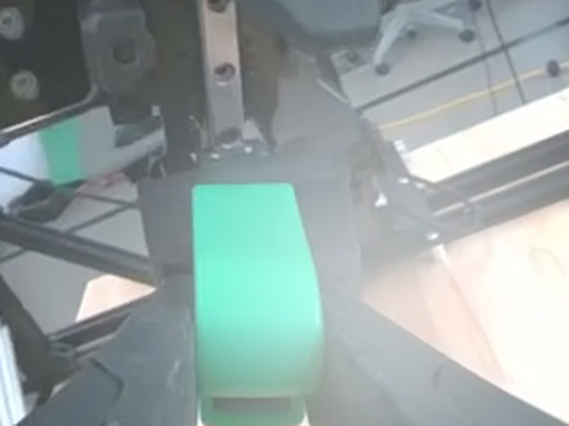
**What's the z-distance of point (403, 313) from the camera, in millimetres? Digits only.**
571

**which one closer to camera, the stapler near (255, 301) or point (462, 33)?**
stapler near (255, 301)

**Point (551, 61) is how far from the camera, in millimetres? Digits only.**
2667

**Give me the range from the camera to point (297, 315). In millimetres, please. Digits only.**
89

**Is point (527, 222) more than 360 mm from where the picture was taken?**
yes

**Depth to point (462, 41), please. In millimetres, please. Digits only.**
3200

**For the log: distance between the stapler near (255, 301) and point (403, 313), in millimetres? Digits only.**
497

